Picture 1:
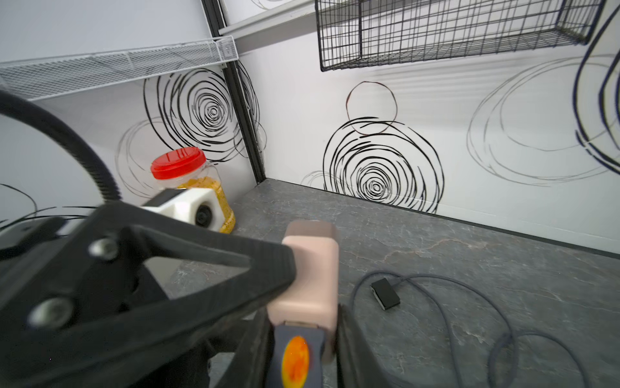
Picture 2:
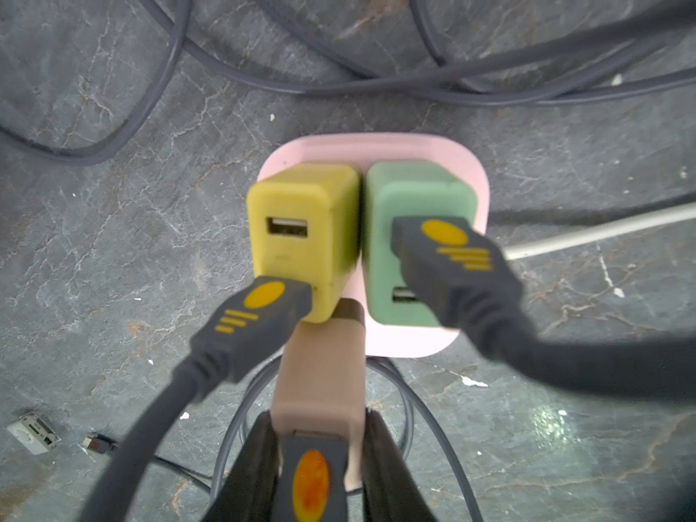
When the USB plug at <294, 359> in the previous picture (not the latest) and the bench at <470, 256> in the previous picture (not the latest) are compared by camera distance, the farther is the bench.
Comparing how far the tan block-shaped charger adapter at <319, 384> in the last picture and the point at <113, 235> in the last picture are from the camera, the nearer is the tan block-shaped charger adapter at <319, 384> in the last picture.
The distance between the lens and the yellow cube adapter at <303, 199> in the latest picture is 7.6cm.
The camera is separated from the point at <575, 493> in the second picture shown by 21.6cm.
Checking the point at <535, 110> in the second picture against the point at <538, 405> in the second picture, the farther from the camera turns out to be the point at <538, 405> in the second picture.
